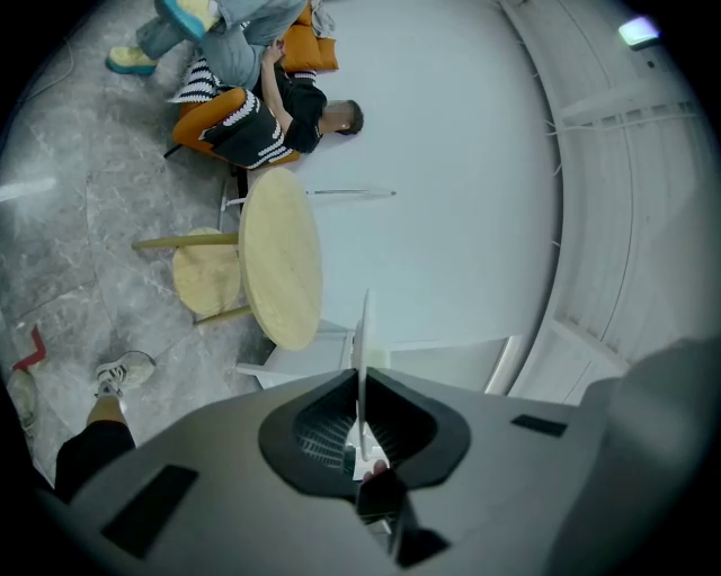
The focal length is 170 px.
**Question:** What's the 3D distance the spot at pixel 470,162 to the spot at pixel 348,215?
**Answer:** Best guess: 0.922 meters.

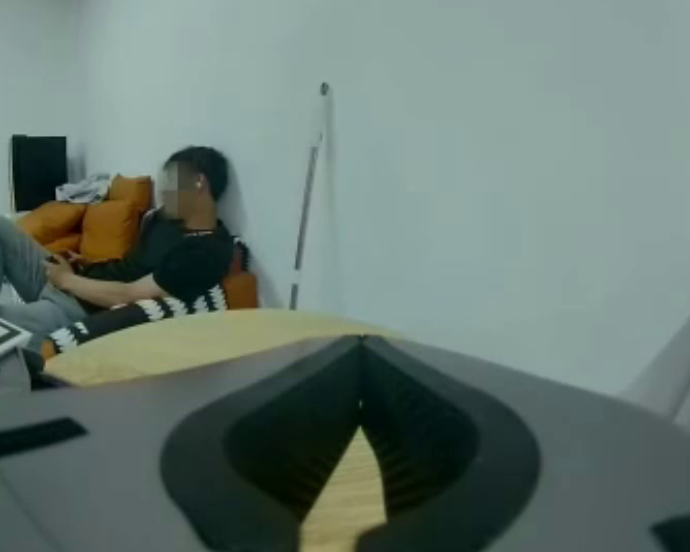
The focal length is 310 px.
**Question:** What's the 3D distance the spot at pixel 164,176 to the spot at pixel 354,311?
**Answer:** Best guess: 0.751 meters.

